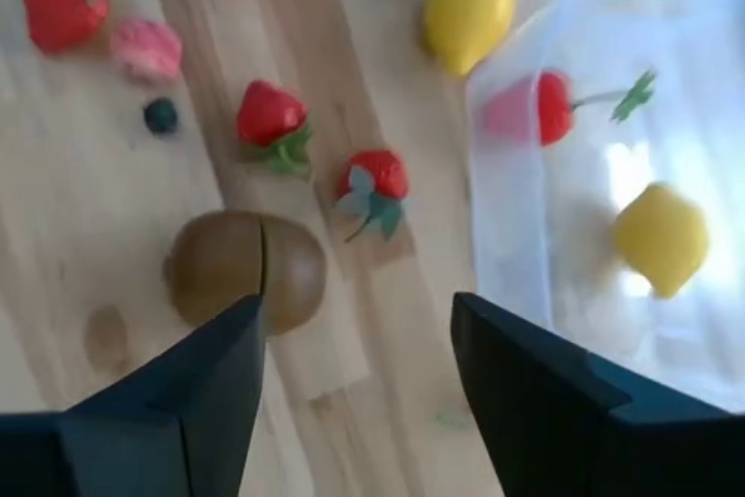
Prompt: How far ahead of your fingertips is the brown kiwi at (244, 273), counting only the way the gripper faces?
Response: 6.9 cm

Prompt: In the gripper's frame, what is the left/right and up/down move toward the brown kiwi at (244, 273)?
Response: Left by 3.9 cm; down by 2.4 cm

